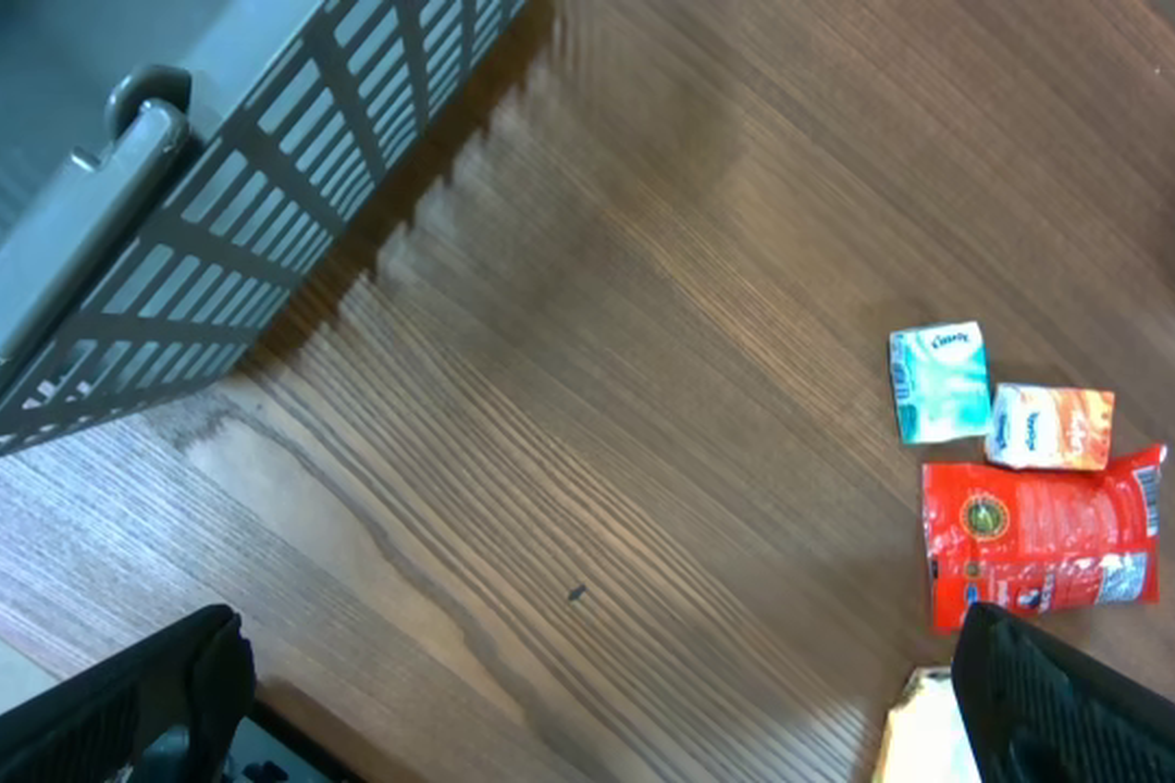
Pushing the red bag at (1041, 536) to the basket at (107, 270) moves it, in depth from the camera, closer
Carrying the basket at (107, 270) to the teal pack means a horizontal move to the right in the frame.
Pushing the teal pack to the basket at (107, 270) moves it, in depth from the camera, closer
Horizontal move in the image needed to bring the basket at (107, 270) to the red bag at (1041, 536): right.
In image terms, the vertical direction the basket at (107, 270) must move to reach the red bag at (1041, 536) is down.
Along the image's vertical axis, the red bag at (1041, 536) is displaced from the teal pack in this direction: down.
